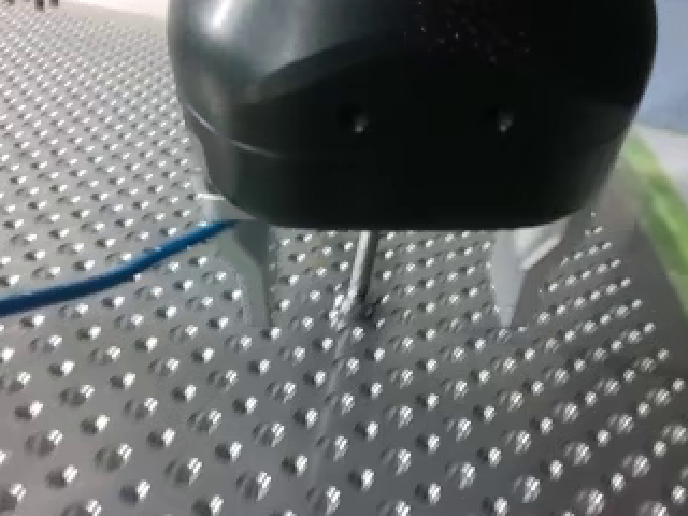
Question: Less than 60 centimetres between the lens and the post at (364, 259)? Answer yes or no.
Answer: Yes

Question: I need the actual distance from the post at (364, 259) to the spot at (422, 405), not the on-screen one. (in cm)
Answer: 6.3

Question: What distance separates the spot at (321, 452) from the camera, in cm?
Answer: 19.6

Question: Range to the spot at (633, 246), in cm?
Answer: 37.1

Question: Could you work out the distance between the spot at (633, 246) and the spot at (394, 259), in cm?
Answer: 15.2

Question: Of the two, the spot at (454, 239) and the spot at (392, 441), which one is farther back?
Answer: spot at (454, 239)

Question: Where along the depth axis is the spot at (422, 405), counting from the camera, in cm?
Answer: 22.2

Question: How far are the spot at (454, 239) and the spot at (392, 441) from each other, in cm?
Answer: 15.6

